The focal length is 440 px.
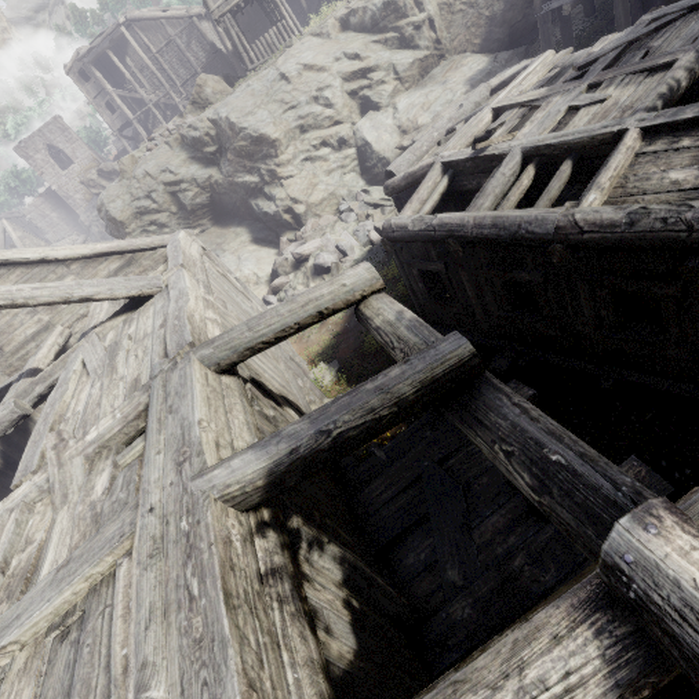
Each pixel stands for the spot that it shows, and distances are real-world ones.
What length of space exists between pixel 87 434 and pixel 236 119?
1768cm

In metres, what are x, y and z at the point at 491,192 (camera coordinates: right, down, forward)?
(2.74, -2.99, 8.61)

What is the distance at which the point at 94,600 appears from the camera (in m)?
3.24

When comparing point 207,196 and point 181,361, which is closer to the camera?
point 181,361

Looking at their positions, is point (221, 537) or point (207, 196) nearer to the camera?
point (221, 537)

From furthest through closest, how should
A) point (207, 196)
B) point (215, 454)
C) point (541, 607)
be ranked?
1. point (207, 196)
2. point (215, 454)
3. point (541, 607)

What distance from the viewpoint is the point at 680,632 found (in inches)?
52.0

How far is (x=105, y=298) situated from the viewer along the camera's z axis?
8.88m

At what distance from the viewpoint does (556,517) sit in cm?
265

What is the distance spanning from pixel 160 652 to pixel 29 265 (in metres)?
13.2

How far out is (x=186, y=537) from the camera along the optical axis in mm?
2953

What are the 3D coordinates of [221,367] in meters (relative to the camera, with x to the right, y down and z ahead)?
(-1.51, 0.23, 5.25)

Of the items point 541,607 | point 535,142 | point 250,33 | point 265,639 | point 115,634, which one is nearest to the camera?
point 541,607

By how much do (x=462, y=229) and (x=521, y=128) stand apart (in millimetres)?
3239

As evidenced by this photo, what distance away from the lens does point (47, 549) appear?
4284mm

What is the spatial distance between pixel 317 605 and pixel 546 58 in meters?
13.8

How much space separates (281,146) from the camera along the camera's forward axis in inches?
755

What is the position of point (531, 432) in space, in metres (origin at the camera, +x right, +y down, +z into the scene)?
(1.28, 0.59, 3.03)

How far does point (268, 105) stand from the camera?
19.9 meters

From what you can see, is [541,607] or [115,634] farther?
[115,634]

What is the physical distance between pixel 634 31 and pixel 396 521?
37.4 ft

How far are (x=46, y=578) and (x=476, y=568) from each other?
4120mm

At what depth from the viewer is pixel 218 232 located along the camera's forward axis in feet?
73.3
